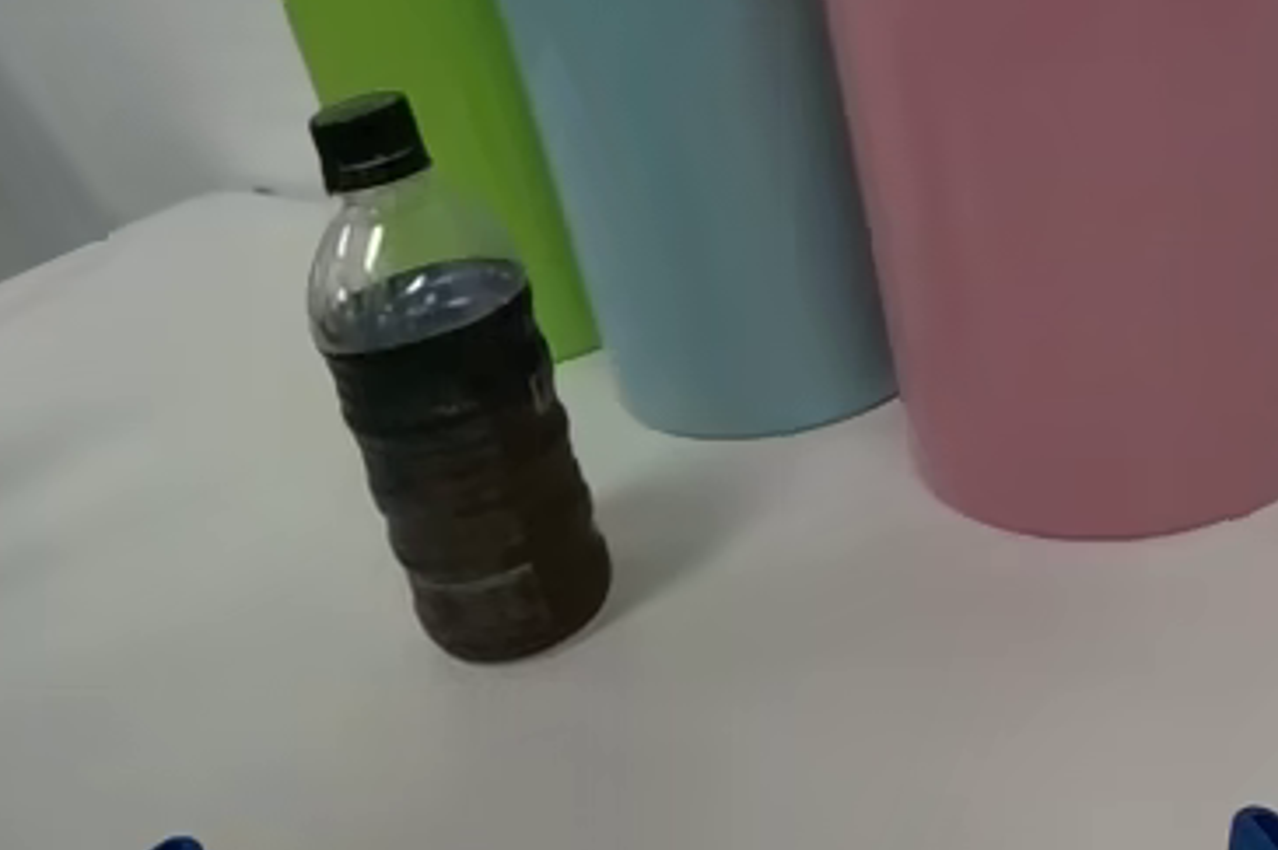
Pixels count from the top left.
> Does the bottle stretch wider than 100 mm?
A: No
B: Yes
A
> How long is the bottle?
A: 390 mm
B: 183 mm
B
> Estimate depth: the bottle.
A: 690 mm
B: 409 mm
B
